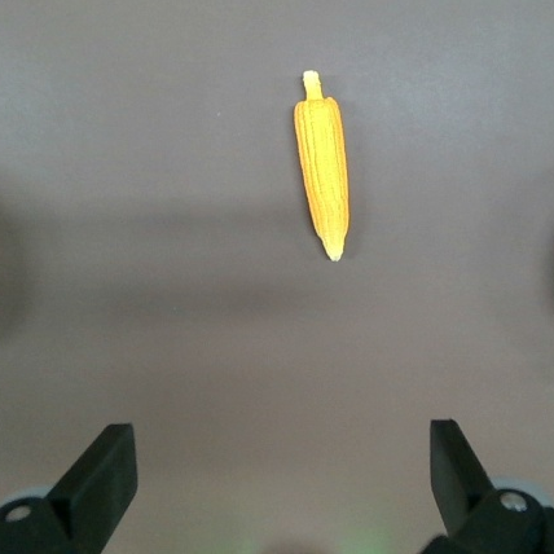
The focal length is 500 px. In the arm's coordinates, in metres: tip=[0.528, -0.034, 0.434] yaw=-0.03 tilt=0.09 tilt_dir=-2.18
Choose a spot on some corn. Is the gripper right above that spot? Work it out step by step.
Corn: at (319, 127)
Where the gripper would land: (322, 231)
Error right in the image ≈ -0.002 m
Error up in the image ≈ 0.110 m
Image right, in the arm's axes = (cos(yaw), sin(yaw)) = (cos(-0.03), sin(-0.03)) = (1.000, -0.030)
Image up, in the arm's axes = (-sin(yaw), cos(yaw)) = (0.030, 1.000)
Move = error right * image right + error up * image up = -0.002 * (1.000, -0.030) + 0.110 * (0.030, 1.000) = (0.001, 0.110) m
Target = tip + move = (0.528, -0.034) + (0.001, 0.110) = (0.529, 0.076) m
Distance to move = sqrt(0.001^2 + 0.110^2) = 0.110 m
Lined up (within 0.02 m)? 0.110 >= 0.02, so no
